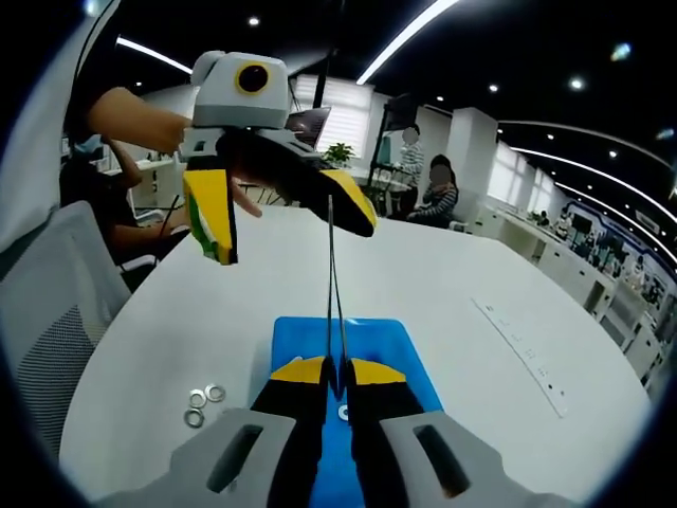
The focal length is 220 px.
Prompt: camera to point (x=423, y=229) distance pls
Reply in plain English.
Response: Point (x=423, y=229) appears at a camera distance of 732 millimetres.

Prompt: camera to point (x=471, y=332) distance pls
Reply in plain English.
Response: Point (x=471, y=332) appears at a camera distance of 282 millimetres.

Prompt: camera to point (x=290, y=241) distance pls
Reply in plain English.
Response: Point (x=290, y=241) appears at a camera distance of 454 millimetres.

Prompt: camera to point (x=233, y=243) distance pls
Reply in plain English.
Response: Point (x=233, y=243) appears at a camera distance of 78 millimetres.

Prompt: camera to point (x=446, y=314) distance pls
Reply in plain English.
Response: Point (x=446, y=314) appears at a camera distance of 315 millimetres.

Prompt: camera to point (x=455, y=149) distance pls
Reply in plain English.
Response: Point (x=455, y=149) appears at a camera distance of 3530 millimetres.

